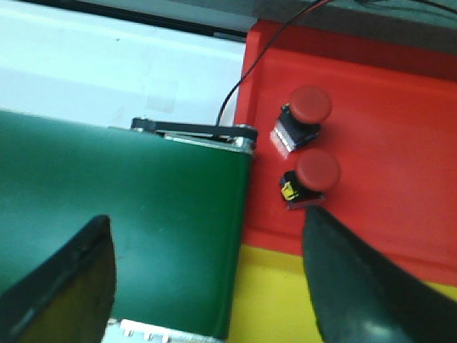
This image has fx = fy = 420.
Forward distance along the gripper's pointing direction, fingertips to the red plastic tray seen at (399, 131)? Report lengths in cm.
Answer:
32.5 cm
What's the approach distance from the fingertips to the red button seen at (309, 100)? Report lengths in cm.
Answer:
26.3 cm
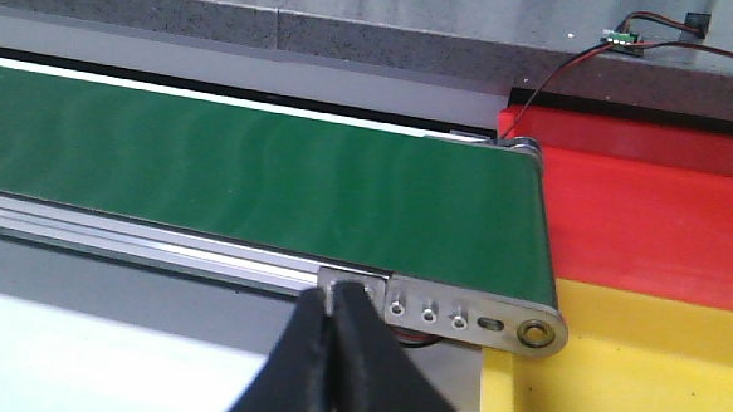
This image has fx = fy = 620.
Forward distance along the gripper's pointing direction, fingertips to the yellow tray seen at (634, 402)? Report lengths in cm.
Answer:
16.1 cm
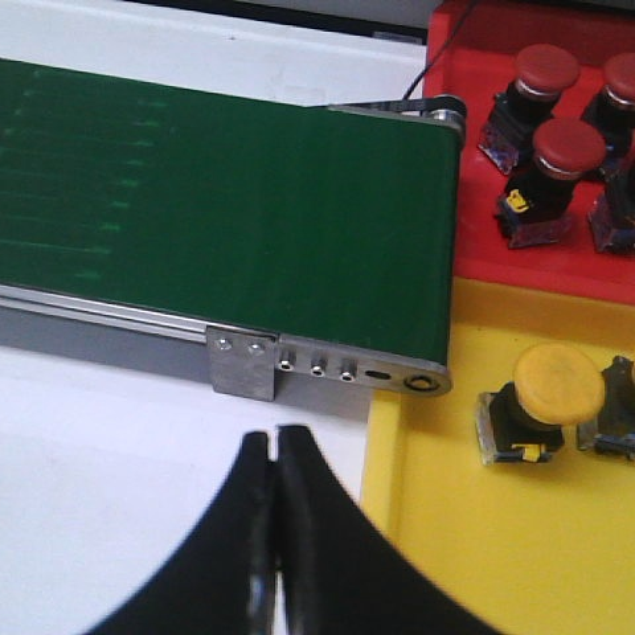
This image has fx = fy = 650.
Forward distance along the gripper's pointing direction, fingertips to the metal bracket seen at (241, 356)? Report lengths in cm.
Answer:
18.5 cm
